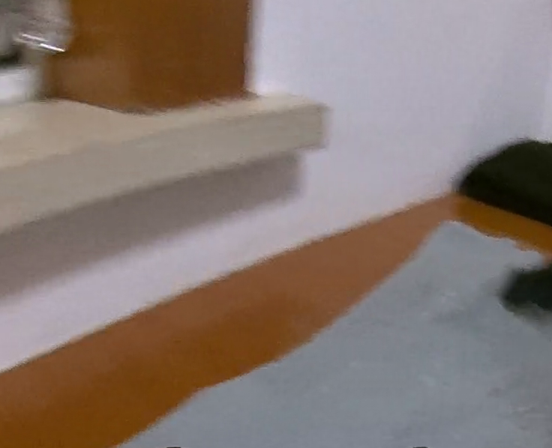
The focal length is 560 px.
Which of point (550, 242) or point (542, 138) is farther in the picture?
point (542, 138)

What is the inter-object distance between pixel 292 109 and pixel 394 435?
0.18 metres

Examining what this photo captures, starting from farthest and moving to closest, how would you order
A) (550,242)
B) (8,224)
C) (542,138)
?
(542,138) > (550,242) > (8,224)

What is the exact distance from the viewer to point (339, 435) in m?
0.21

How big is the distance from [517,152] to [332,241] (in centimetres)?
33.4

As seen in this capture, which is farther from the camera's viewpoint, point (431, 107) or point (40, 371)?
point (431, 107)

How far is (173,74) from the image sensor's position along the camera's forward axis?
0.27 metres

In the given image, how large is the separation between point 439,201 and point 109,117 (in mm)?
363

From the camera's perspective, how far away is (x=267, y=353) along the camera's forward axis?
0.949 ft

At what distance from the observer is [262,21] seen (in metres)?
0.32

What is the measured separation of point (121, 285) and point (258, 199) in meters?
0.11

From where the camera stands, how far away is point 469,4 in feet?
1.64

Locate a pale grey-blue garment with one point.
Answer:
(436, 380)

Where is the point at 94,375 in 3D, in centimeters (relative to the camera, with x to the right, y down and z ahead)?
(-9.1, 7.3, 26.2)

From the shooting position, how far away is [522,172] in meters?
0.57

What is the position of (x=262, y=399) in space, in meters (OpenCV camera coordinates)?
(-0.006, 0.072, 0.224)

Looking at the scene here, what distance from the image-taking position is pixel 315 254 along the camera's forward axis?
1.319 ft

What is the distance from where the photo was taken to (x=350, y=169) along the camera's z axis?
430 millimetres
